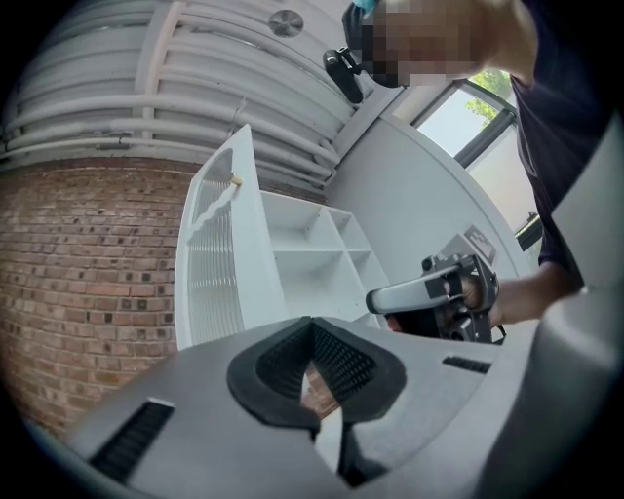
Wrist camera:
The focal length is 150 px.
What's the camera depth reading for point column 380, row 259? 118.2 centimetres
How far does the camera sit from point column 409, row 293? 12.7 centimetres
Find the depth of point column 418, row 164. 91.4 centimetres
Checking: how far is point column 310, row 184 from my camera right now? 167.2 centimetres
